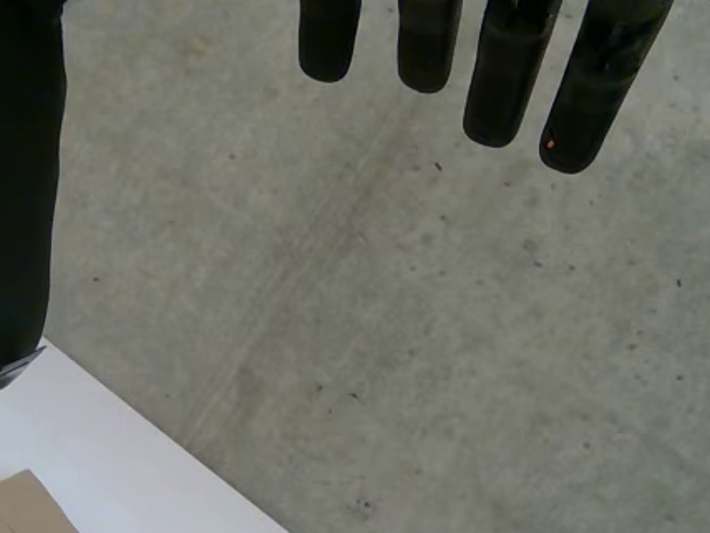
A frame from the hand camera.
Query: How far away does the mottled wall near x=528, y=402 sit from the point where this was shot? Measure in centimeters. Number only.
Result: 67.5
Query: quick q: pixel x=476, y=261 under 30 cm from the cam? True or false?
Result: false
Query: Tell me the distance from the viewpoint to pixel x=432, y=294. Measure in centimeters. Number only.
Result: 70.5
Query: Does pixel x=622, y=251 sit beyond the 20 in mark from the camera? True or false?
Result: true
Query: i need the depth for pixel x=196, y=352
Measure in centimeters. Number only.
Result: 75.3
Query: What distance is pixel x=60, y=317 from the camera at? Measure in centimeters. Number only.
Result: 79.6
